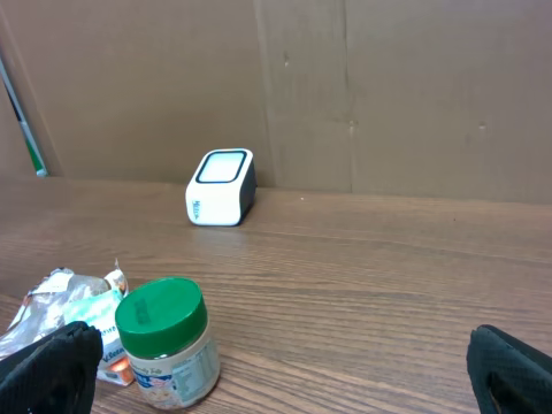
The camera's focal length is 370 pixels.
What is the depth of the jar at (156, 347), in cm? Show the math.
Real span: about 5.9 cm
Endpoints: (127, 356), (209, 333)
Span in the image = sqrt((209 - 127)^2 + (356 - 333)^2) = 85 px
Depth = focal length * real span / span in the image = 370 * 5.9 / 85 = 25.7 cm
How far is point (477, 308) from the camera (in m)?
0.362
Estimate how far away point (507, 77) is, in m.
0.493
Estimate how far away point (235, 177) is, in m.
0.578
